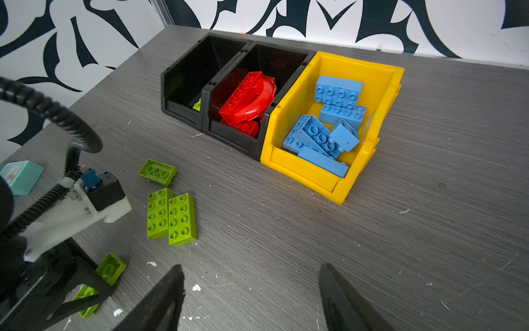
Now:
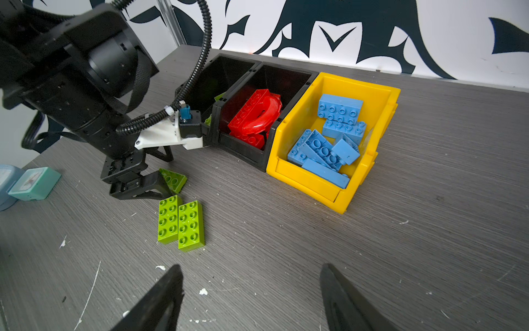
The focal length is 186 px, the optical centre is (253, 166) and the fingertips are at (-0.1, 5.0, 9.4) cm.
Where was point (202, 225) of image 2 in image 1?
[194, 218]
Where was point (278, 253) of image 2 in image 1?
[274, 246]
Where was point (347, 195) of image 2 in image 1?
[346, 185]
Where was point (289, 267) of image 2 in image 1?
[285, 261]
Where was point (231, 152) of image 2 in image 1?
[223, 141]
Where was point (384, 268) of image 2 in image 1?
[383, 259]
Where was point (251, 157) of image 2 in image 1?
[244, 146]
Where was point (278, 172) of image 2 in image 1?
[273, 161]
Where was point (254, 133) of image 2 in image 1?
[247, 120]
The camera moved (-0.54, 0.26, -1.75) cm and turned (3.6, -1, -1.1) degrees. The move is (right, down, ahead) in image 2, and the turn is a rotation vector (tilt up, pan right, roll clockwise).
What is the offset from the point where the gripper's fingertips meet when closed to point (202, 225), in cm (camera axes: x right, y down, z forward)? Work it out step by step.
Same point in image 1: (194, 218)
Lens distortion: small
With the camera's turn undone = (194, 218) rotated by (-3.6, 1, 1.1) degrees = (195, 229)
Parallax in x = 195 - 202 = -7 px, too small to triangulate
Depth by eye ≈ 28.7 cm
Right of the camera ≈ -7.7 cm
Down from the camera ≈ 8.4 cm
Offset = (right, down, depth) - fingertips = (-7.7, 8.4, 28.7) - (-0.1, 5.0, 9.4) = (-7.6, 3.4, 19.3) cm
Between the fingers? no
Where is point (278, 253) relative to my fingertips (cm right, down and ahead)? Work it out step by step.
Same point in image 1: (274, 246)
Lens distortion: small
With the camera's turn undone = (274, 246) rotated by (-3.6, 1, 1.1) degrees = (276, 261)
Parallax in y = 261 - 253 = 8 px, too small to triangulate
Depth by eye ≈ 24.9 cm
Right of the camera ≈ 3.4 cm
Down from the camera ≈ 10.9 cm
Offset = (right, down, depth) - fingertips = (3.4, 10.9, 24.9) - (-0.1, 5.0, 9.4) = (3.5, 5.9, 15.5) cm
Between the fingers? no
